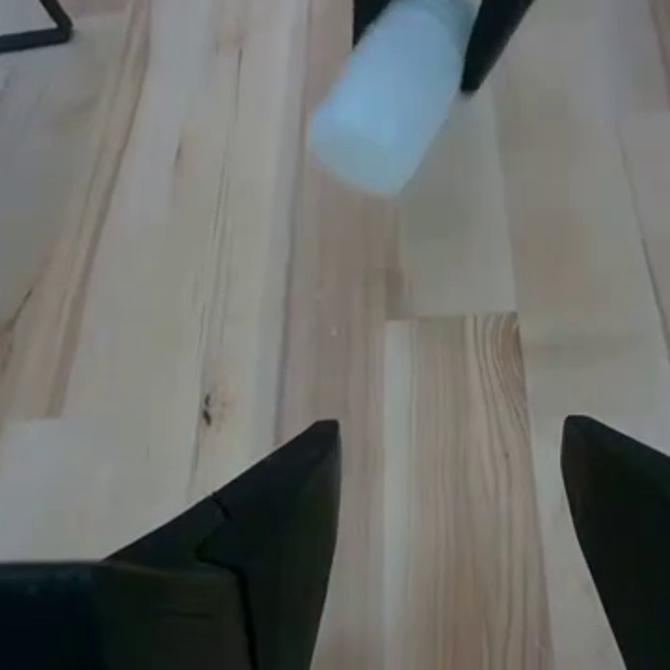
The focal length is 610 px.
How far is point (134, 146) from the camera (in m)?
0.257
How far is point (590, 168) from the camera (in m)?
0.218
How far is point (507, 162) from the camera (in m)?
0.224
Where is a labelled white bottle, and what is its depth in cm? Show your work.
Position in the image: (378, 120)
Opposite edges: (348, 59), (445, 116)
Size in pixels = √((445 - 348)² + (116 - 59)²) = 113 px
True size ≈ 3.4 cm
Distance = focal length × true size / size in pixels = 610 × 3.4 / 113 = 18.4 cm
